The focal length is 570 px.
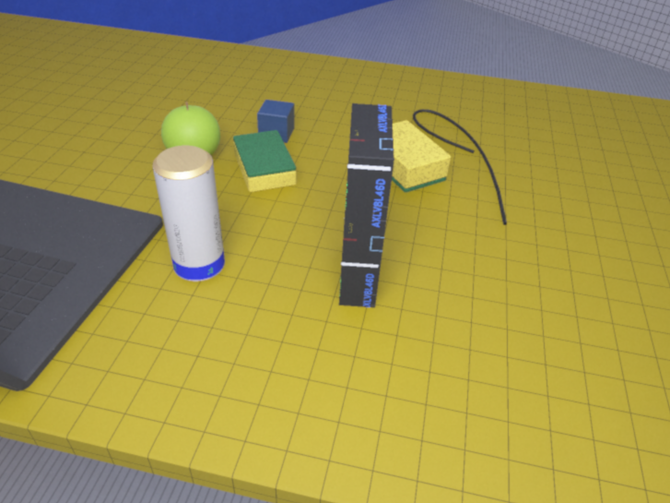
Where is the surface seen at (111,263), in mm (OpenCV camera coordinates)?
(-230, 12, 580)

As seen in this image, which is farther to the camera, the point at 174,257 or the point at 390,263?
the point at 390,263

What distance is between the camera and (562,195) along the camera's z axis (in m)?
0.723

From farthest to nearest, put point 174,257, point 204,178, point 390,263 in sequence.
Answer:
1. point 390,263
2. point 174,257
3. point 204,178

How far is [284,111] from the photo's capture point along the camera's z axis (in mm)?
771

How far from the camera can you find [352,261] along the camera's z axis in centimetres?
52.4

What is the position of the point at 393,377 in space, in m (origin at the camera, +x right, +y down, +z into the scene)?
(0.052, 0.112, 0.504)

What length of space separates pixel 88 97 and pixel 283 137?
0.327m

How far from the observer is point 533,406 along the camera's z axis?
1.599ft

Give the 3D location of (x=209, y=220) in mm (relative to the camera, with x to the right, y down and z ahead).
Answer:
(-119, -30, 536)

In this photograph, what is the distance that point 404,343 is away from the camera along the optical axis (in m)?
0.533

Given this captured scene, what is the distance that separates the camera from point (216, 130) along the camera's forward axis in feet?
2.361

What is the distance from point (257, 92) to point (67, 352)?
1.744 ft

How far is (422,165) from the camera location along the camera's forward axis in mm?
695

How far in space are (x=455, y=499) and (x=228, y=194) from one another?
17.08 inches

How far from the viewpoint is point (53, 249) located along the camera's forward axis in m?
0.592

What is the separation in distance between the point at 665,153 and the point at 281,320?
62.4 cm

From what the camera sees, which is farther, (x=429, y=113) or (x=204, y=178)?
(x=429, y=113)

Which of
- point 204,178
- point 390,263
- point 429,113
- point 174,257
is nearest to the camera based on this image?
point 204,178

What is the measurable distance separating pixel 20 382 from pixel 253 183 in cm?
33.5

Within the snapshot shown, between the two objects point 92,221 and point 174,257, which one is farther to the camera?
point 92,221

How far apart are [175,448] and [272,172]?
35.3 cm

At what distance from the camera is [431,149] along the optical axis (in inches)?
28.31
